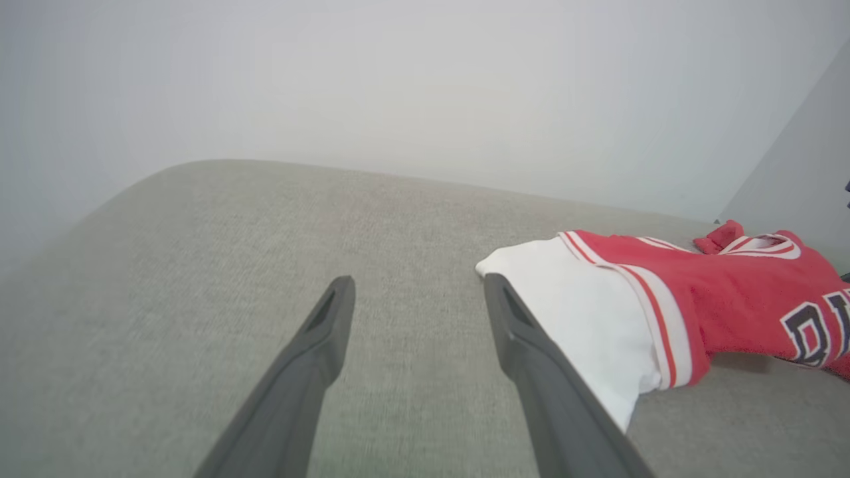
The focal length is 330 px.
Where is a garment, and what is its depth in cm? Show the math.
Location: (580, 297)
Edge pixels: (522, 244), (655, 389)
Size in pixels = sqrt((655 - 522)**2 + (389 - 244)**2) = 197 px
Actual size ~ 13.0 cm
Depth = focal length * actual size / size in pixels = 330 * 13.0 / 197 = 21.8 cm
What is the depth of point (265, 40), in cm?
47.5
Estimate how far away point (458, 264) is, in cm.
25.7
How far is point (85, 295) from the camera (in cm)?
20.8
